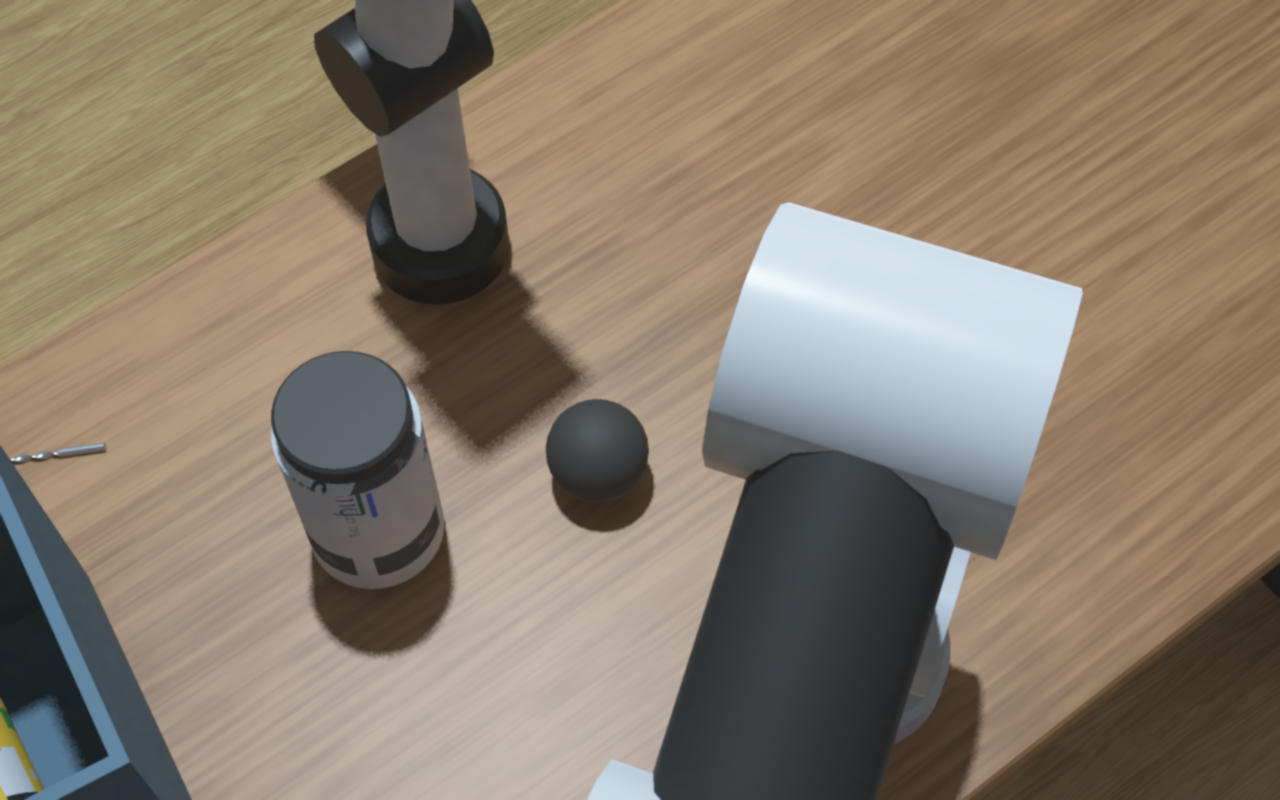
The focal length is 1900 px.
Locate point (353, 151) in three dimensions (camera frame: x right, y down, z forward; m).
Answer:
(-0.309, -0.268, 2.051)

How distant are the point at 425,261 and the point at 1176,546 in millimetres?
450

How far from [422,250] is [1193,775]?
3.204 feet

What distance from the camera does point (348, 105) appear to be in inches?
38.94

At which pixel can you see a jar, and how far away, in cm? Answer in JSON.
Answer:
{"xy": [358, 468], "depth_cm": 91.2}

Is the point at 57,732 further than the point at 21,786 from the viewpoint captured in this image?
Yes

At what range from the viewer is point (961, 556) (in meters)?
0.904

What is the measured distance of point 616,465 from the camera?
101.7 centimetres

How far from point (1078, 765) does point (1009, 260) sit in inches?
29.18

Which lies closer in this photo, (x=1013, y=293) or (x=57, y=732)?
(x=1013, y=293)

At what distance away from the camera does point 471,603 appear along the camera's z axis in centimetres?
103.0

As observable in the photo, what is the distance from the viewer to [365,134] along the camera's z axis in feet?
6.763

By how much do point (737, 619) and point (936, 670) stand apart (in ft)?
1.664

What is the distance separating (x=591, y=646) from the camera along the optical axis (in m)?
1.018

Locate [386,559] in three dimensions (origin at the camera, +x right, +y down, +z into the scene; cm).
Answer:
(-13.3, 8.4, 99.8)

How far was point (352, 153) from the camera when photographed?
2.050 meters

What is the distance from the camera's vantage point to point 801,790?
47.8 centimetres
